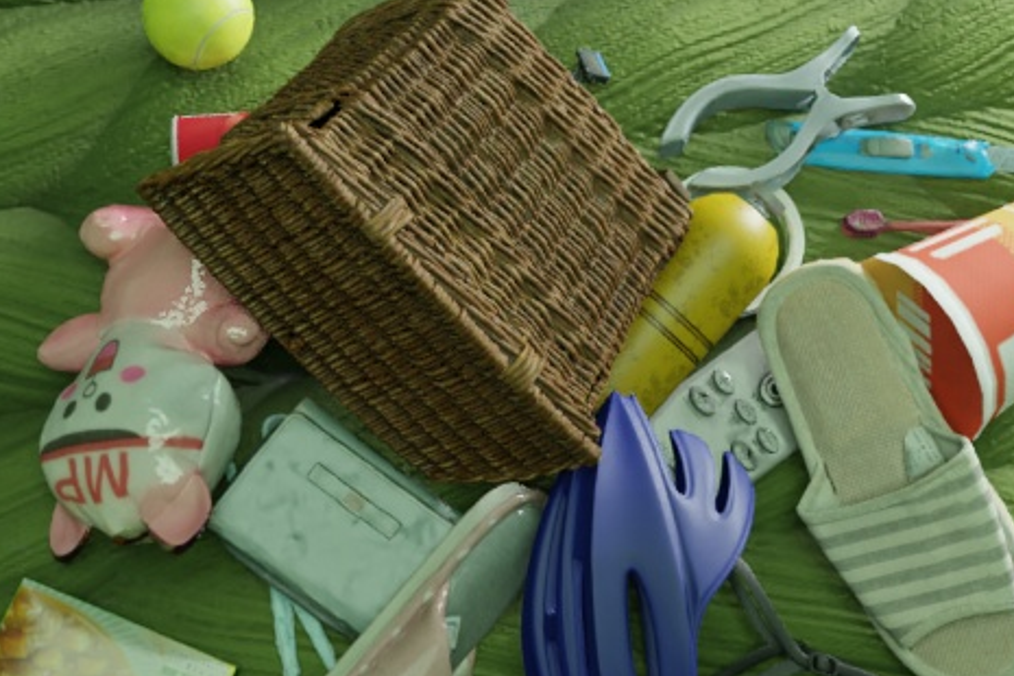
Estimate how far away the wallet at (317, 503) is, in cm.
114.7
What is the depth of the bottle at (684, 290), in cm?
118.6
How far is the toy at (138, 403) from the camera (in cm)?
113.9
